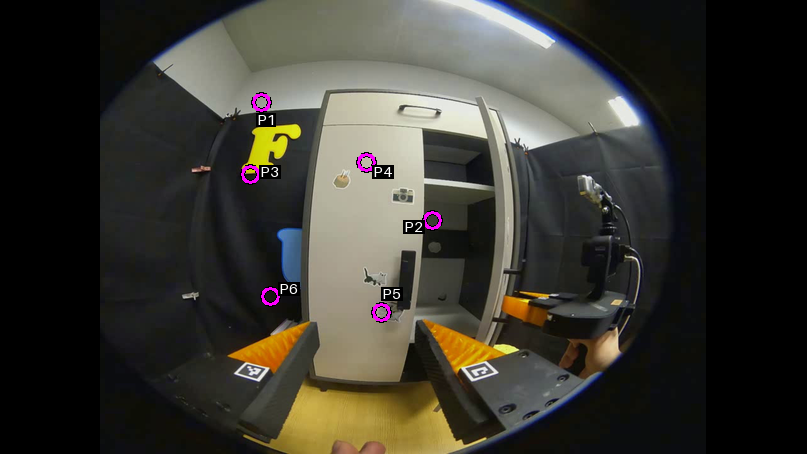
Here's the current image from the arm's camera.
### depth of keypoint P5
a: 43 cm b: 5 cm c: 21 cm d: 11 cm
a

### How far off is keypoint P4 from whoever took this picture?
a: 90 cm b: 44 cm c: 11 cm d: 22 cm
b

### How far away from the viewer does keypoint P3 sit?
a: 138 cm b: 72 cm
b

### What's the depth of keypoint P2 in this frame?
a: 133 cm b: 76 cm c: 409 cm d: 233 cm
b

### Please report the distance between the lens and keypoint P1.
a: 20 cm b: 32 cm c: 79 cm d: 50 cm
c

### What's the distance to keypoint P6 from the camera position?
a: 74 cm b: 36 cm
a

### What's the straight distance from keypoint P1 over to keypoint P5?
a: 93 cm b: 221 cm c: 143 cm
c

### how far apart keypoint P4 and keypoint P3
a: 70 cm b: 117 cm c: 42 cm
a

